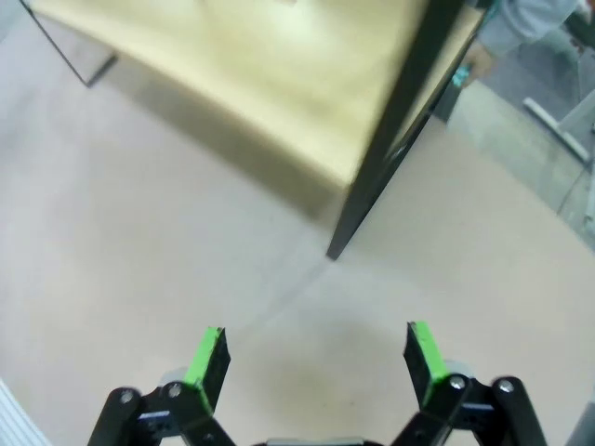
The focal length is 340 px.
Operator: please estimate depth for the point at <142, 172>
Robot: 34.2 centimeters
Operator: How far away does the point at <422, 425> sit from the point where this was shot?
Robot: 7.6 centimeters
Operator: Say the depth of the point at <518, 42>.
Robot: 39.1 centimeters
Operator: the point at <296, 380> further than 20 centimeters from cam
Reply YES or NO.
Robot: YES
